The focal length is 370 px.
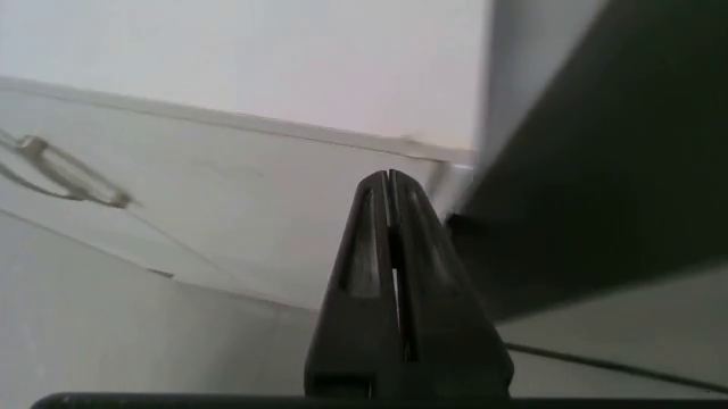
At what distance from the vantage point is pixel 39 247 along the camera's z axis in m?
1.081

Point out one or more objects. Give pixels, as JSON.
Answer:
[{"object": "handle", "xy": [63, 170]}]

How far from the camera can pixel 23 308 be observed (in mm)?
1023

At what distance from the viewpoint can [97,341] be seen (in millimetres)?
982

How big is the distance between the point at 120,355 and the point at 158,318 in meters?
0.129

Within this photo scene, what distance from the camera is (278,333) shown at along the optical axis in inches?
37.75

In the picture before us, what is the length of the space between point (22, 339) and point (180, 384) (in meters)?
0.464

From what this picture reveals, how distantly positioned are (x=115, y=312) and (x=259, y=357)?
42.0cm

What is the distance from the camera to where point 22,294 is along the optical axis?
1.036 metres

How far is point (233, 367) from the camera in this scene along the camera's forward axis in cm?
94.3

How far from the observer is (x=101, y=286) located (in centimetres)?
102.9

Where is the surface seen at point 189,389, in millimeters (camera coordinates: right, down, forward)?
(-428, 470, 929)

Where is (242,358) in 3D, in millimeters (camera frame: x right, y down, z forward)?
(-299, 399, 948)

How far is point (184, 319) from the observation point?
3.222 ft

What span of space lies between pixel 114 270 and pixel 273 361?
1.719 feet
